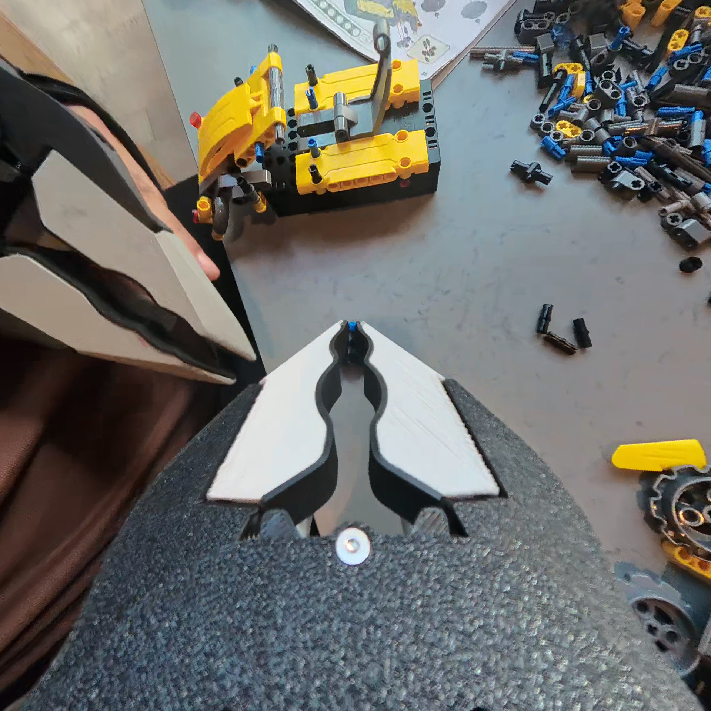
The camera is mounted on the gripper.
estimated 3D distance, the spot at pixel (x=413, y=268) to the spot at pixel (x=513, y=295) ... 0.059 m.
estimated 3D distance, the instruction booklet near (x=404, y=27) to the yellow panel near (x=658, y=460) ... 0.308 m.
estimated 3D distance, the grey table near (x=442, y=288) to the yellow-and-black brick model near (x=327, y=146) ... 0.104 m.
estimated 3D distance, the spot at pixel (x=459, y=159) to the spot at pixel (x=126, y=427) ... 0.282 m.
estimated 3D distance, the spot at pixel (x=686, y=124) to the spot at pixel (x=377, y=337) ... 0.216 m.
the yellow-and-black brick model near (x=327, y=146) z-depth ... 0.168 m.
